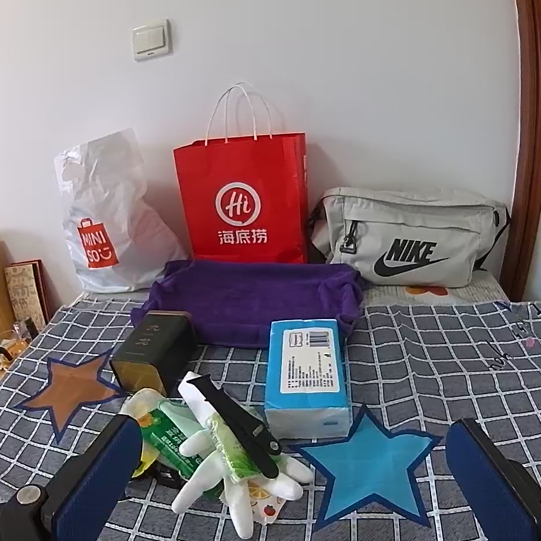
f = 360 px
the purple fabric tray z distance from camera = 65.1 cm.
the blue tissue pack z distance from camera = 37.2 cm.
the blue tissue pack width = 8.9 cm.
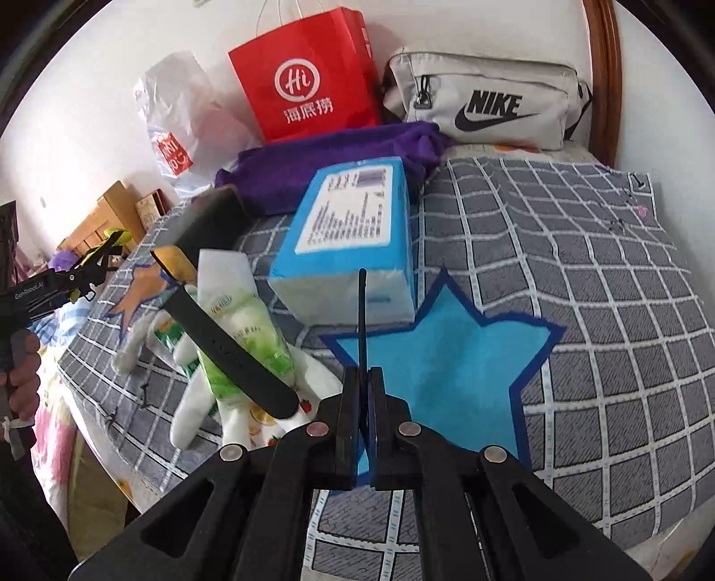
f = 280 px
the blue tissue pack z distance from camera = 18.4 cm.
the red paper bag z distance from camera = 34.2 cm.
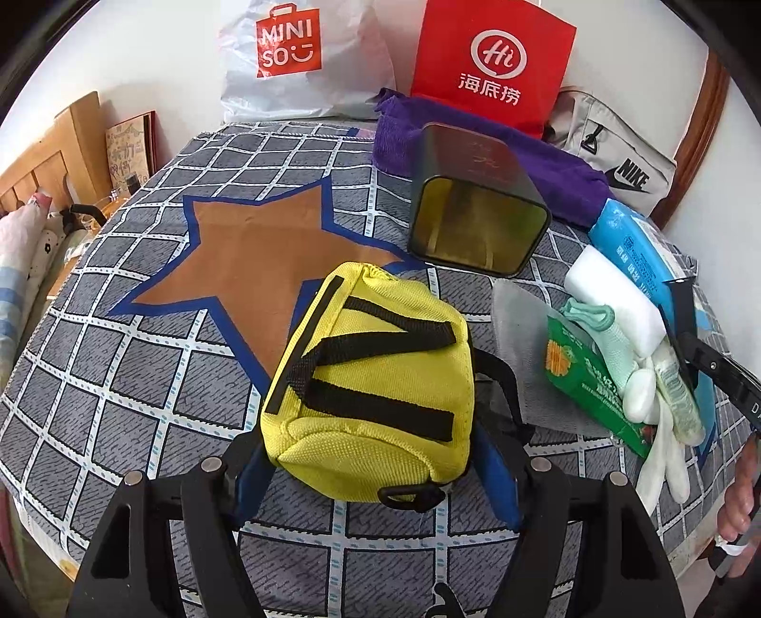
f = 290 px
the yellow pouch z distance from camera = 9.2 cm.
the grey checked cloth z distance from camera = 11.5 cm.
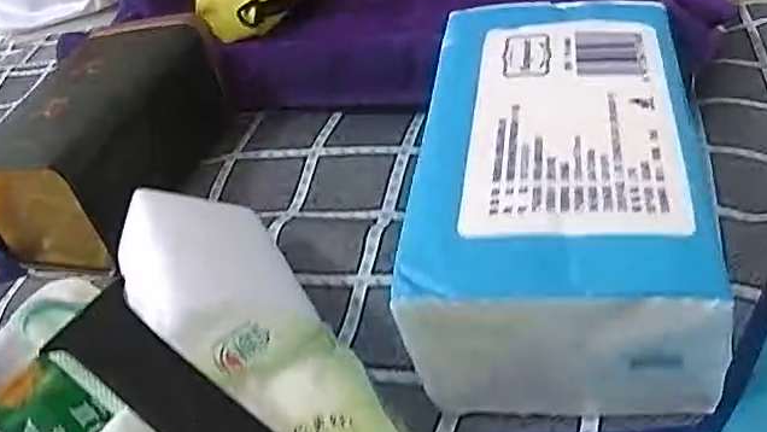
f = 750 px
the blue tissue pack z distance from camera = 18.7 cm.
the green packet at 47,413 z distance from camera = 23.1 cm.
